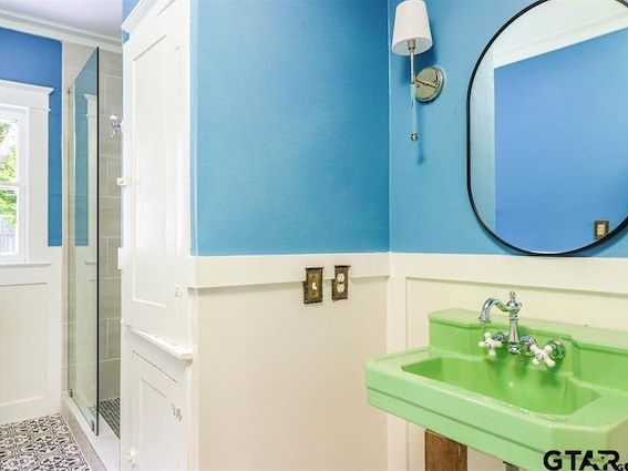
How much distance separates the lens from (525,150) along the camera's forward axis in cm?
131

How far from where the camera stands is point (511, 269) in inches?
52.5

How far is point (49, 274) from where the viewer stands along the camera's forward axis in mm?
2662

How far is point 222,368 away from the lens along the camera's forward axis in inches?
49.8

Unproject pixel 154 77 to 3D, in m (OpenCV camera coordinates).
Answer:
(-0.57, -0.57, 1.48)

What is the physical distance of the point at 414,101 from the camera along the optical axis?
161 cm

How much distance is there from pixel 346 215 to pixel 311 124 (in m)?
0.35

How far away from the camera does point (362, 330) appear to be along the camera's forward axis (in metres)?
1.62

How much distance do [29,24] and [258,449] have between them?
2.87 meters

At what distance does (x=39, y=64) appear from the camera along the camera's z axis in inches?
104

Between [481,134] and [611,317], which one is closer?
[611,317]

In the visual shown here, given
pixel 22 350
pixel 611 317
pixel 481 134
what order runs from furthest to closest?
1. pixel 22 350
2. pixel 481 134
3. pixel 611 317

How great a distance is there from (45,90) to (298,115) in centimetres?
215

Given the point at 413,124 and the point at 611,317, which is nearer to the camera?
the point at 611,317

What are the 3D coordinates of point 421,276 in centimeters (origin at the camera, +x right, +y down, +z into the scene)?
(40, 15, 159)

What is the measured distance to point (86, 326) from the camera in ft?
8.38

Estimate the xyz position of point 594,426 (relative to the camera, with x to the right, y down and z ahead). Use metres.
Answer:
(0.51, 0.35, 0.78)

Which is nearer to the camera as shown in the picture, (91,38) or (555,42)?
(555,42)

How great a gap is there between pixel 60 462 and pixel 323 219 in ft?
6.19

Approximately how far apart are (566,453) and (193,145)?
114 centimetres

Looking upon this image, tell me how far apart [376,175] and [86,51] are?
2.36 m

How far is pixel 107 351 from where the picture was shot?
2638 mm

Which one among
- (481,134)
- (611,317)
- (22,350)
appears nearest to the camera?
(611,317)
